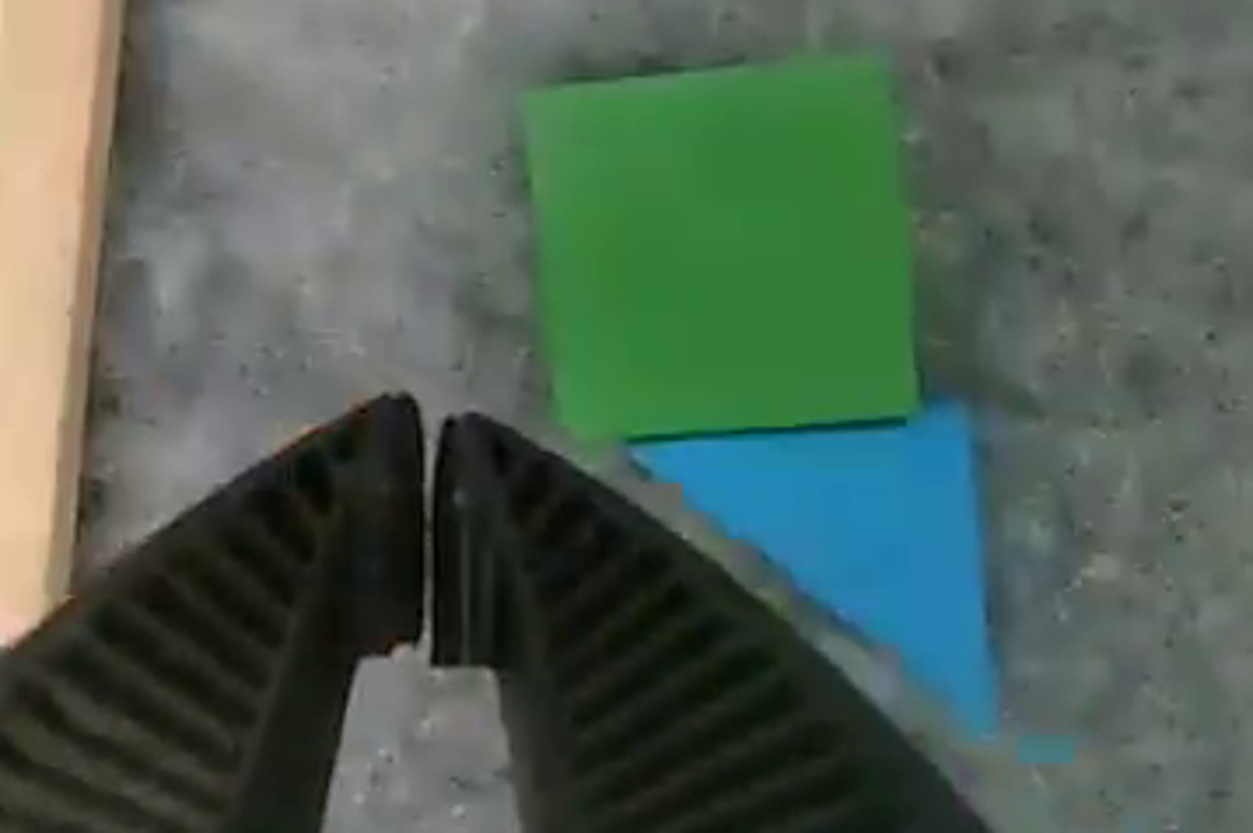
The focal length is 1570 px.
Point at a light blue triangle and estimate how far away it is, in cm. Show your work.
Location: (866, 537)
Edge pixels: (807, 592), (956, 402)
Apparent size = √((956 − 807)² + (592 − 402)²) = 241 px
Real size ≈ 2.4 cm
Depth = focal length × real size / apparent size = 1570 × 2.4 / 241 = 15.6 cm
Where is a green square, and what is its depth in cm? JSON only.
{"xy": [726, 243], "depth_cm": 15.5}
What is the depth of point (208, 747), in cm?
9.0
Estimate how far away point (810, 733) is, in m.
0.093
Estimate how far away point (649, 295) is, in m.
0.156
